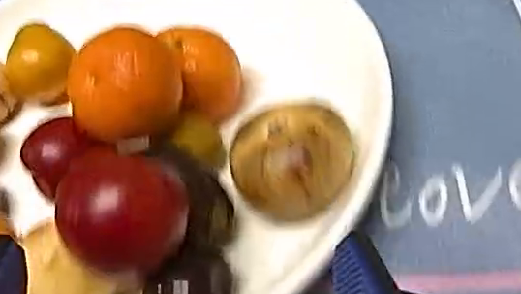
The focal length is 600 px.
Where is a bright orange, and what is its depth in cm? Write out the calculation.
Pixel: (124, 78)
Edge pixels: (68, 92), (179, 74)
Apparent size = √((179 − 68)² + (92 − 74)²) = 112 px
Physical size ≈ 4.2 cm
Depth = focal length × physical size / apparent size = 600 × 4.2 / 112 = 22.5 cm
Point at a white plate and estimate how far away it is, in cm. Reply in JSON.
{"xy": [301, 39], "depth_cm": 26.8}
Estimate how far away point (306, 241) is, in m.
0.20
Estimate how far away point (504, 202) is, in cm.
18.9
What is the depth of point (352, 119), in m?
0.22
